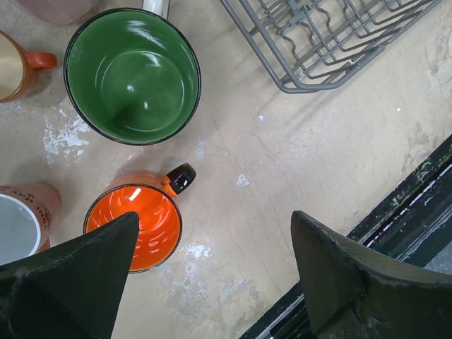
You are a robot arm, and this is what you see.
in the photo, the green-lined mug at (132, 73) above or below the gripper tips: Above.
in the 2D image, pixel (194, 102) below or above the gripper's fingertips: Above.
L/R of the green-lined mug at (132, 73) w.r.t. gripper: Left.
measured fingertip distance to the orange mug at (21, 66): 0.23 m.
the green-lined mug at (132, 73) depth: 0.30 m.
